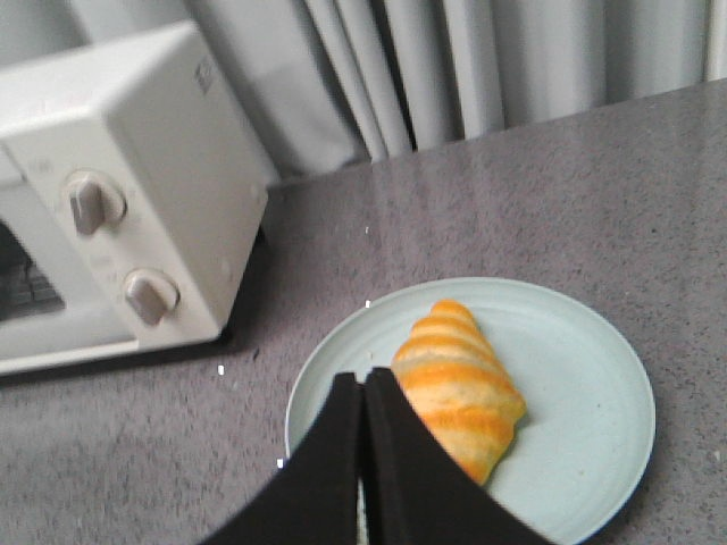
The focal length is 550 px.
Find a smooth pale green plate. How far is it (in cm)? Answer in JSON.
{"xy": [574, 464], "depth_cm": 29.0}
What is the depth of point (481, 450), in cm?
28.2
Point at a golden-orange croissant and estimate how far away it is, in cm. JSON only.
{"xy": [456, 383], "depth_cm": 29.1}
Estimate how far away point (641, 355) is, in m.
0.340
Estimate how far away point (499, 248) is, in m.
0.460
